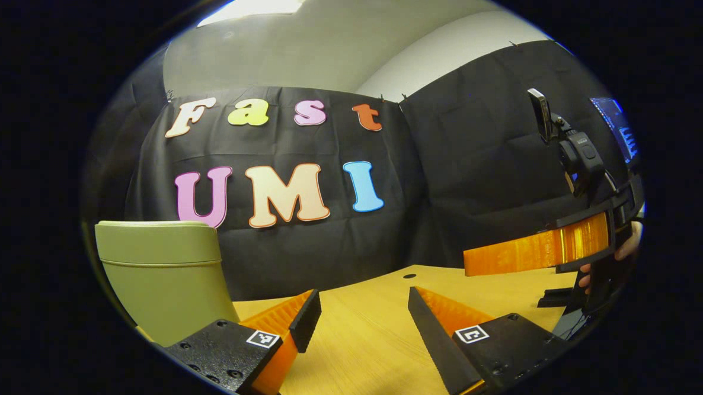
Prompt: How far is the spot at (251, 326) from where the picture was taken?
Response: 0.073 m

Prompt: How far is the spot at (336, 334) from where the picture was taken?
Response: 0.303 m

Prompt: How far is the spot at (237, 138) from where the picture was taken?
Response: 0.728 m

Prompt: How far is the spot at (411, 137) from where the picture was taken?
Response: 1.105 m

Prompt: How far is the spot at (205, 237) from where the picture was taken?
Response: 0.138 m

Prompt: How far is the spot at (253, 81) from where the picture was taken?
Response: 1.674 m

